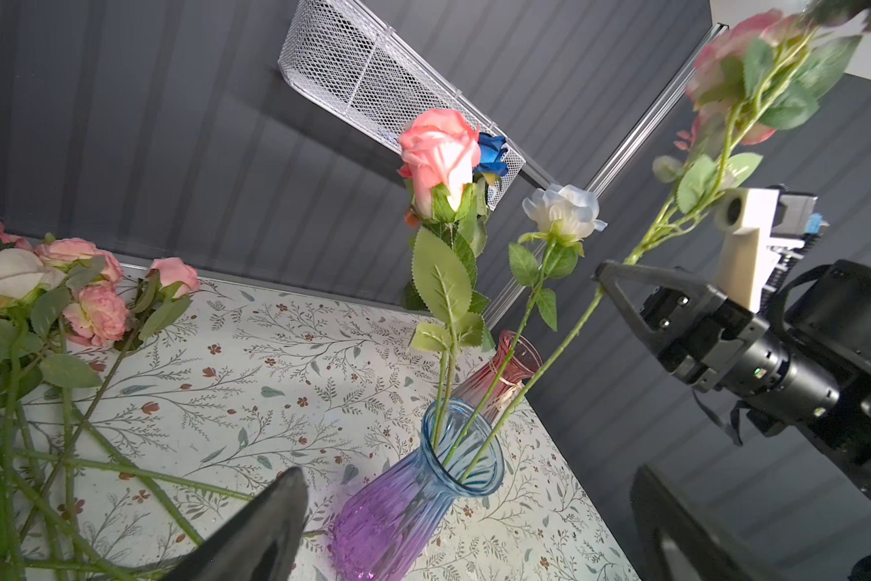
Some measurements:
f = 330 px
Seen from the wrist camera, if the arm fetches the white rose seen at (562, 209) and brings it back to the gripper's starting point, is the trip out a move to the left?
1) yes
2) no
2
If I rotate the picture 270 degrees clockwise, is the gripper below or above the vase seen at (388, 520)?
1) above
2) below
1
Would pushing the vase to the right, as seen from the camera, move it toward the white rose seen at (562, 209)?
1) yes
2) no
1
